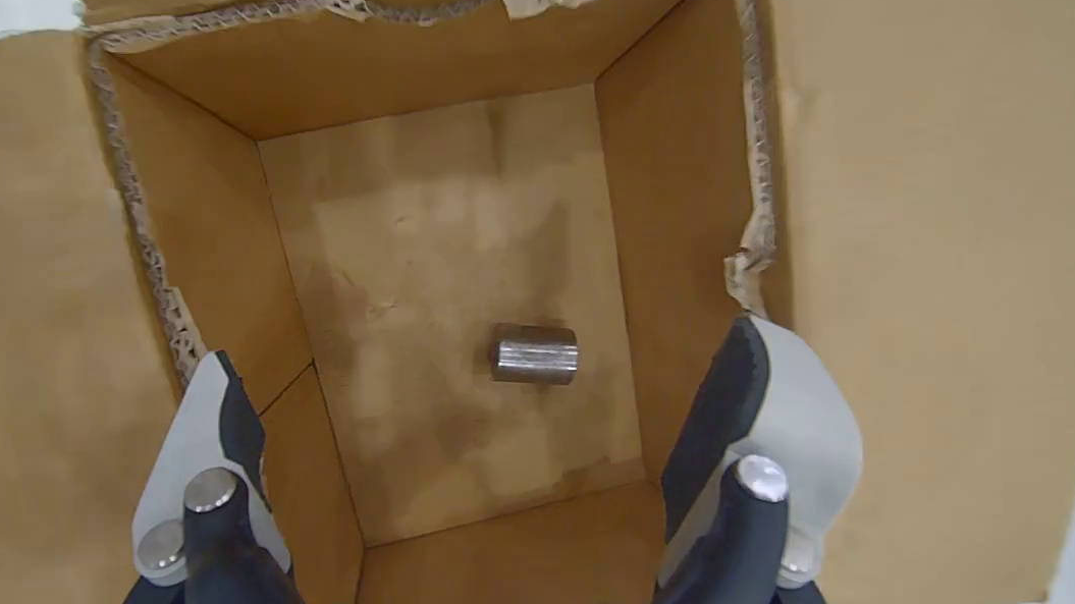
**Question:** Measure the width of the small metal cylinder located at (523, 352) from the image. Tell me briefly.
**Answer:** Just about 37 millimetres.

**Question:** What's the end-to-end length of the small metal cylinder located at (523, 352)? Tell me briefly.
**Answer:** It comes to about 57 millimetres.

